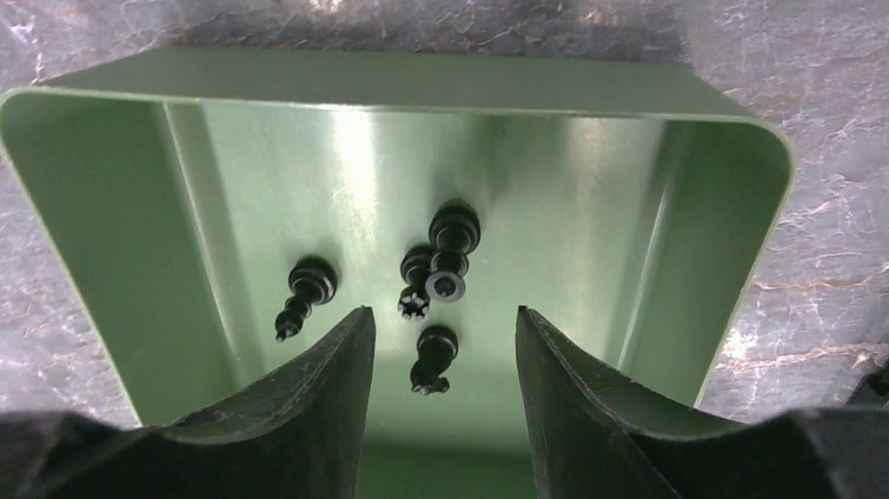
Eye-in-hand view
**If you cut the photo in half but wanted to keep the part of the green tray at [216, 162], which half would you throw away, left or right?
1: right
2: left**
1

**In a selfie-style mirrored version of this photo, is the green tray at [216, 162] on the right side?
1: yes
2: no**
1

